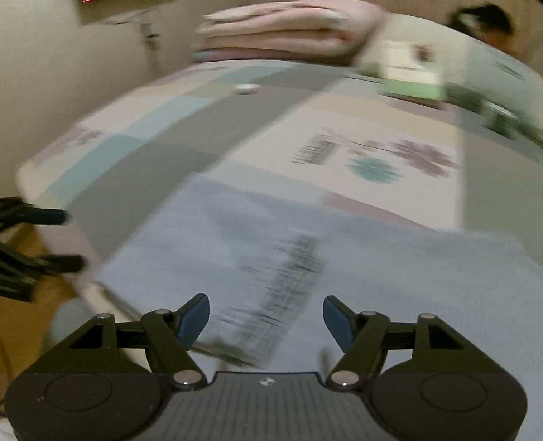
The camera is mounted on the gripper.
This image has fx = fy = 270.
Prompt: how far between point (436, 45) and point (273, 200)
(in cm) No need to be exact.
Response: That's roughly 71 cm.

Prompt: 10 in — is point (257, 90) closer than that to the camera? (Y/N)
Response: N

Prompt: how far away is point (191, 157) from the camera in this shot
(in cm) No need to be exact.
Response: Somewhere near 43 cm.

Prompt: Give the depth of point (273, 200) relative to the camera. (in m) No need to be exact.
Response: Approximately 0.32 m.

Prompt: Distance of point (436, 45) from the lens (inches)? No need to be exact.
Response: I'd estimate 21 in.

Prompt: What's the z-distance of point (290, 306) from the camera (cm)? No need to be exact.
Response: Somewhere near 22 cm.

